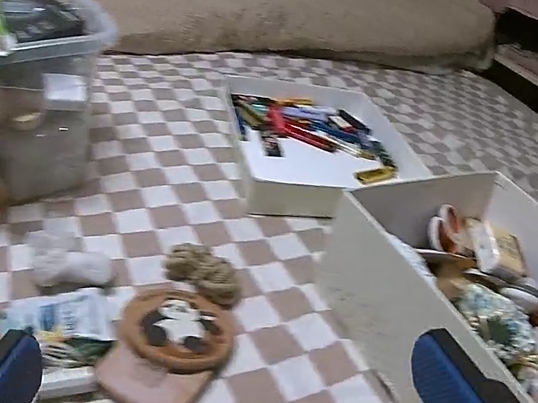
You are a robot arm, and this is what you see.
[INFO] required jaw opening for the panda coaster at x=177, y=329 (mm): 96
[INFO] farther object (the panda coaster at x=177, y=329 | the big white box at x=282, y=195): big white box
